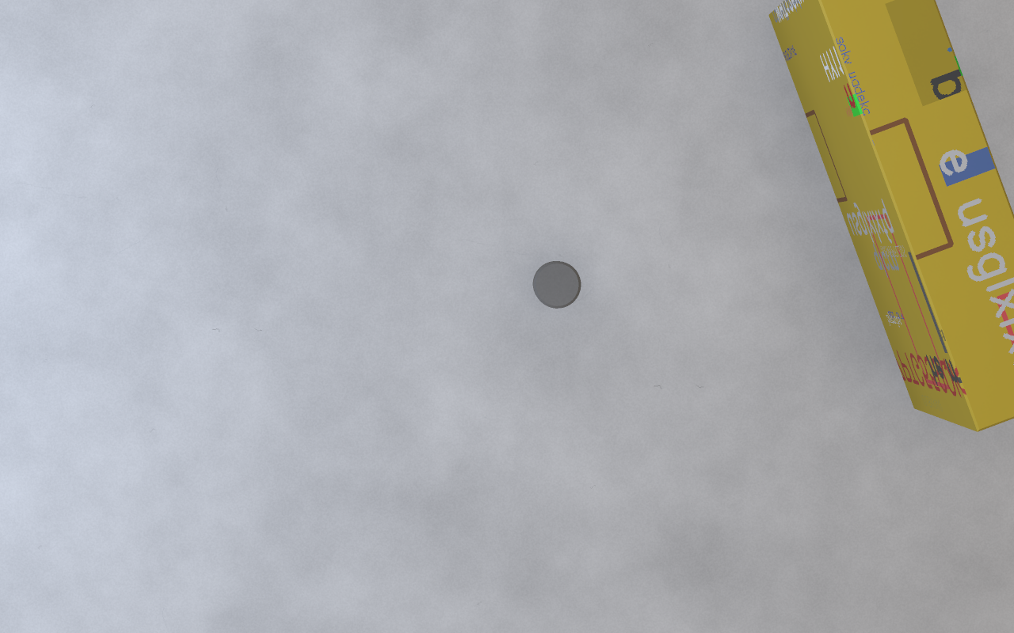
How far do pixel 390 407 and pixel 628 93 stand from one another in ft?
0.542

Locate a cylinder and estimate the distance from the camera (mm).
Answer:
(557, 284), 684 mm

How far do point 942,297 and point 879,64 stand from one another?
8.7 cm

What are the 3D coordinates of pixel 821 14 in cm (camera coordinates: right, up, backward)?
(11.4, 11.0, -61.3)

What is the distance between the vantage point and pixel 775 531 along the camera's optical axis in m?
0.714

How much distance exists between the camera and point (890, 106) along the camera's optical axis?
61.0cm

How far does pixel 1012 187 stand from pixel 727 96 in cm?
12.5

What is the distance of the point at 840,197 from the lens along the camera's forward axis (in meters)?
0.700

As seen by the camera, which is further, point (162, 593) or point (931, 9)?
point (162, 593)

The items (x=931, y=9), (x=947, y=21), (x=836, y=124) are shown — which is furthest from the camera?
(x=947, y=21)

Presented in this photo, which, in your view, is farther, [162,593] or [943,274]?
[162,593]

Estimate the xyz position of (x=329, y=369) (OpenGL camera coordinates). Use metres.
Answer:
(-0.074, -0.022, -0.712)

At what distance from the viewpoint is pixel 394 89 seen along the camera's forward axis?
0.708 meters

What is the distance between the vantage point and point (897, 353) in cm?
70.2

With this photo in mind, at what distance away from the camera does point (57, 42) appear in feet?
2.321

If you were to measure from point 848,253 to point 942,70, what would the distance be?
119mm

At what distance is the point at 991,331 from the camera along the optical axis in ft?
2.010

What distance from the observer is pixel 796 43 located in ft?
2.206
